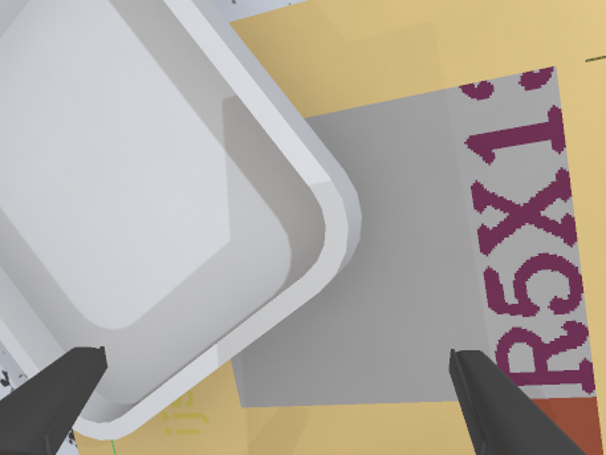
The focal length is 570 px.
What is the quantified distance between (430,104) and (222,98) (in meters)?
0.06

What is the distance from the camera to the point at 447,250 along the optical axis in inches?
6.22

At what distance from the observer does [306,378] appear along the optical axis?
18.0 centimetres

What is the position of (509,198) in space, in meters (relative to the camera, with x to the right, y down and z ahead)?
(0.055, -0.008, 0.150)

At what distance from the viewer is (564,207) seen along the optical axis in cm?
14.6

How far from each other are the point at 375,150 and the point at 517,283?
0.175ft

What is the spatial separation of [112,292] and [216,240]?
45 mm

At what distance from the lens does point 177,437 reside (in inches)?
7.89

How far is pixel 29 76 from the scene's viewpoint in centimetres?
18.9

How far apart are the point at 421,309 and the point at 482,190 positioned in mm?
38

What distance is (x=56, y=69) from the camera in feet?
0.61

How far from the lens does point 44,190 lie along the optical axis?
0.20 meters

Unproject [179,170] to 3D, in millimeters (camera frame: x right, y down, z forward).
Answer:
(-38, -18, 177)

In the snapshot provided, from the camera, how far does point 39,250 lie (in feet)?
0.66

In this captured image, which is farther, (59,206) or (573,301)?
(59,206)

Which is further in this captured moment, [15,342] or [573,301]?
[15,342]
